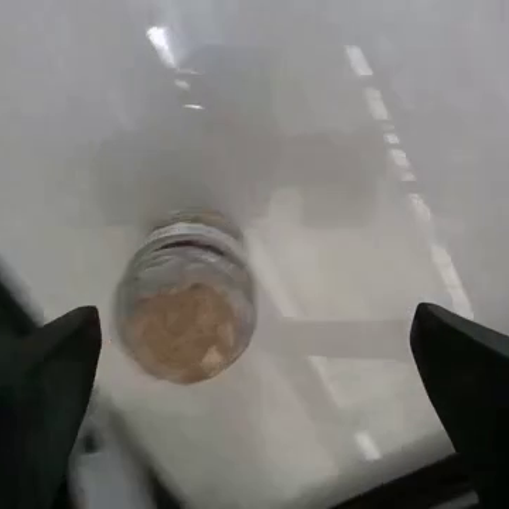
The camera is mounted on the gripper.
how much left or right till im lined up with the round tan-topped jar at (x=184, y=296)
About 2.0 centimetres left, I think.
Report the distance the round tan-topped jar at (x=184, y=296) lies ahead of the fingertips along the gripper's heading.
I'd say 1.2 centimetres.
